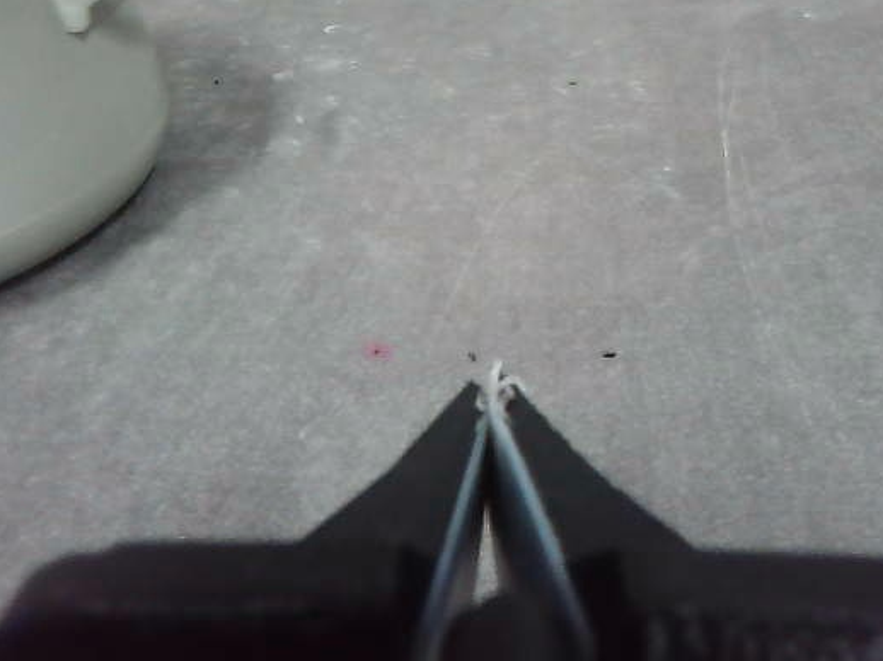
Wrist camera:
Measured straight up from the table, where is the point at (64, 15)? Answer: 10.3 cm.
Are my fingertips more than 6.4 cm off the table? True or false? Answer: True.
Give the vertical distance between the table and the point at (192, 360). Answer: 0.0 cm.
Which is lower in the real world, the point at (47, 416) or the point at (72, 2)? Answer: The point at (47, 416).
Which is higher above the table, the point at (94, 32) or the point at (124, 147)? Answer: The point at (94, 32).
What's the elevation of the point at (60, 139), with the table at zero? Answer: 5.9 cm.
